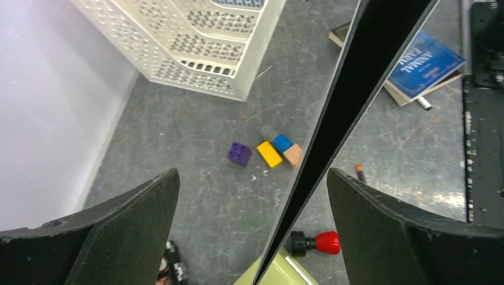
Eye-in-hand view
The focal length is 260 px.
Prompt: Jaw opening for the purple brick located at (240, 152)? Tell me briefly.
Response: Probably around 43 millimeters.

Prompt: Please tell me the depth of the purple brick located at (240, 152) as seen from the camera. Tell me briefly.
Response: Roughly 471 millimeters.

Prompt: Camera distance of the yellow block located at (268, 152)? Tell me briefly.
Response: Approximately 486 millimeters.

